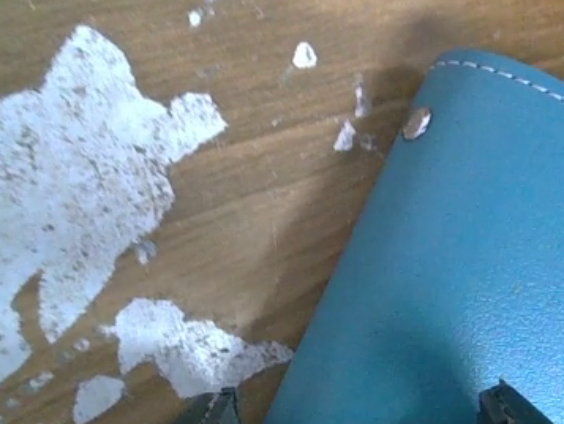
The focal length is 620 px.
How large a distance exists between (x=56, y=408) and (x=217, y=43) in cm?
5.9

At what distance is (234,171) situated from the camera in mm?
102

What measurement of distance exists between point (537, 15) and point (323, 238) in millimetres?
72

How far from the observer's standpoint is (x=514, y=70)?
98 millimetres

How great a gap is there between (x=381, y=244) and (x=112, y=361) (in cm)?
4.4

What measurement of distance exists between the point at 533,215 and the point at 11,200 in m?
0.077

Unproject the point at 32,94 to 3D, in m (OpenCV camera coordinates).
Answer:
(-0.034, -0.016, 0.088)

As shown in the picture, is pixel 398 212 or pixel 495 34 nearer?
pixel 398 212

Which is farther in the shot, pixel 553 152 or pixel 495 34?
pixel 495 34

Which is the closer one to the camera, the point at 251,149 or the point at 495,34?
the point at 251,149

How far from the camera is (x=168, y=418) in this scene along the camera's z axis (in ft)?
0.327

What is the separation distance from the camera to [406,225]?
96 millimetres

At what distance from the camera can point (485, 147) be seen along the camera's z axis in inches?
3.79

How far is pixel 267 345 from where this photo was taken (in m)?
0.107

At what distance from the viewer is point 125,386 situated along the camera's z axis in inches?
3.79

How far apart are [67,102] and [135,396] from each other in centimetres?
4.5

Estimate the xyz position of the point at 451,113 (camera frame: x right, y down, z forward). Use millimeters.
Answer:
(28, -16, 99)

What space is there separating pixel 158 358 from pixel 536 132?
0.229 feet

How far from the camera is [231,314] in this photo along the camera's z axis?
10.3cm

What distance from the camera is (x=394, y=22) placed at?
114mm

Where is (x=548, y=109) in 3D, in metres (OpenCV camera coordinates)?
(0.044, -0.017, 0.098)
